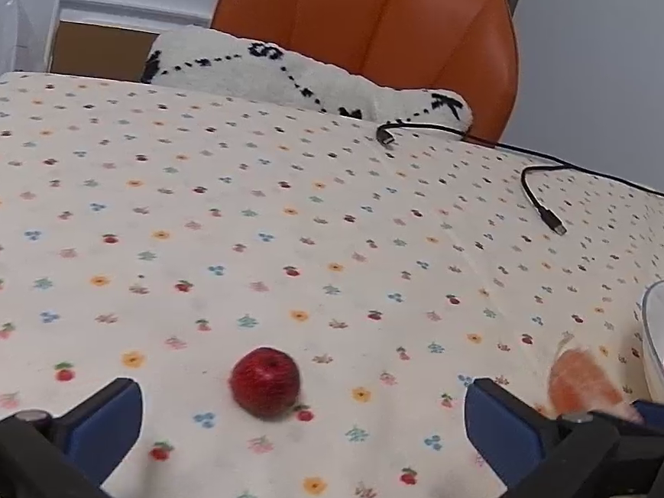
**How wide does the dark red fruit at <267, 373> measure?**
2.5cm

